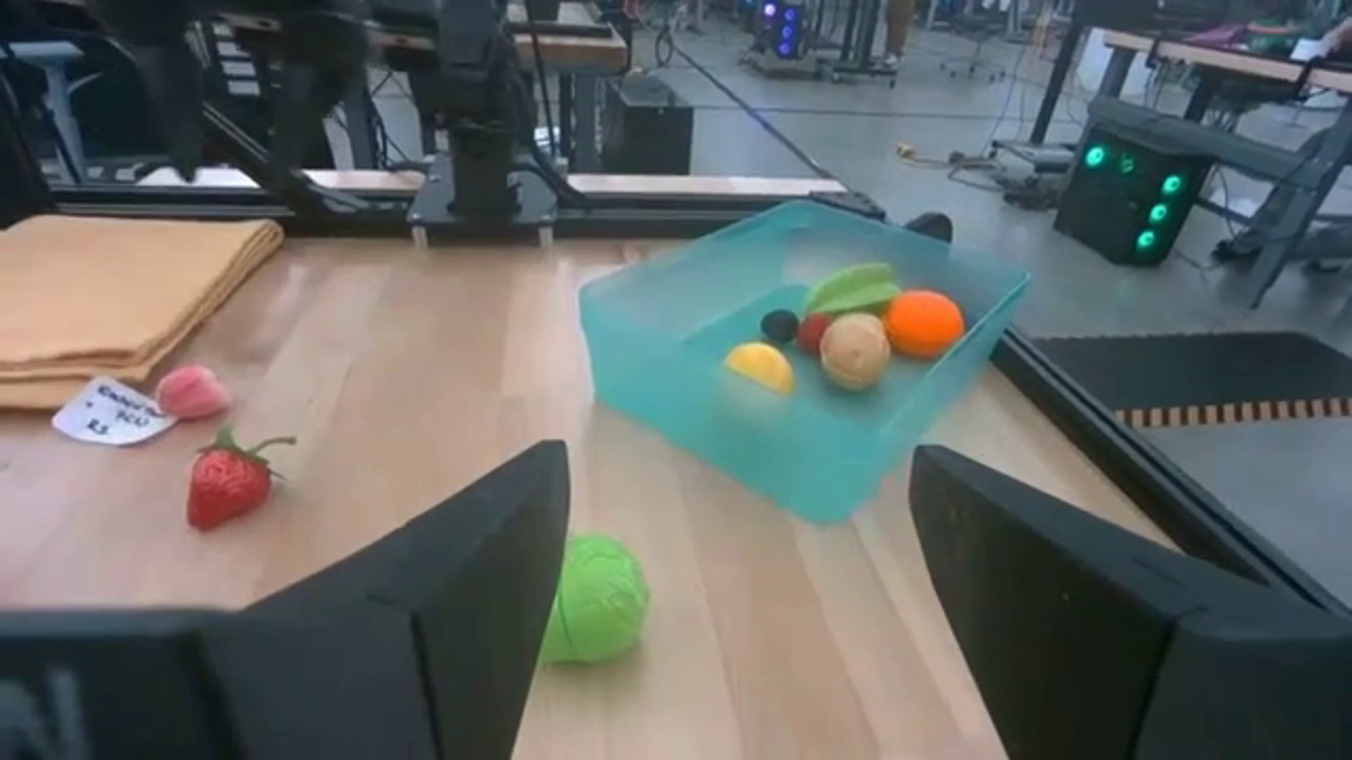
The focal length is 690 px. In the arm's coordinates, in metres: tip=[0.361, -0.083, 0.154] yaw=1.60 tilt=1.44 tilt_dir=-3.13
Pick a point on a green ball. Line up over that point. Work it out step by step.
Green ball: at (598, 596)
Where the gripper would land: below the picture
Offset right in the picture: about -0.028 m
Offset up in the picture: about 0.097 m
Picture right, in the arm's axes = (cos(yaw), sin(yaw)) = (cos(1.60), sin(1.60)) = (-0.029, 1.000)
Picture up, in the arm's axes = (-sin(yaw), cos(yaw)) = (-1.000, -0.029)
Move = offset right * picture right + offset up * picture up = -0.028 * (-0.029, 1.000) + 0.097 * (-1.000, -0.029) = (-0.096, -0.031) m
Target = tip + move = (0.361, -0.083) + (-0.096, -0.031) = (0.265, -0.114) m
Length of the move = sqrt((-0.096)^2 + (-0.031)^2) = 0.101 m
Lined up before moving (within 0.02 m)? 0.101 >= 0.02, so no
